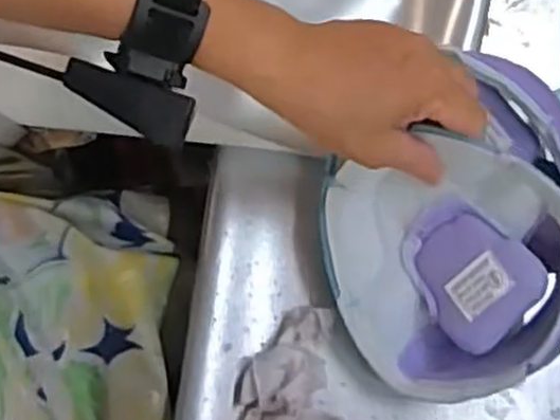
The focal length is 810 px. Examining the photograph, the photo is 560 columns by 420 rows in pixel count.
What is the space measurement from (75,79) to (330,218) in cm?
17.8

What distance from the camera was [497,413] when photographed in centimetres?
51.2

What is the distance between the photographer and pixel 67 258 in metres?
0.52

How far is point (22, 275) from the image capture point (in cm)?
50.1

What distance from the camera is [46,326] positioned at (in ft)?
1.68

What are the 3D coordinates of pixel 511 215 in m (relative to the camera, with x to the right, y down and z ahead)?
(0.130, 0.001, 0.468)

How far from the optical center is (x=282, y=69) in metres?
0.41

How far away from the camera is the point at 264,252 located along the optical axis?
528 millimetres

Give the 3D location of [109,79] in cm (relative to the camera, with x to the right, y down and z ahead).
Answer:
(-9.0, -6.9, 41.3)

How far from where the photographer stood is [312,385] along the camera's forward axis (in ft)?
1.60

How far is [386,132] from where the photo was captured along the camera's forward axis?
428mm

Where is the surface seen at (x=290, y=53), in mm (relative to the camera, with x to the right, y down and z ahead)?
(5, -83, 414)

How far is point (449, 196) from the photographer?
483mm

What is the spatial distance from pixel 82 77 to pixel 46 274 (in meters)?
0.15
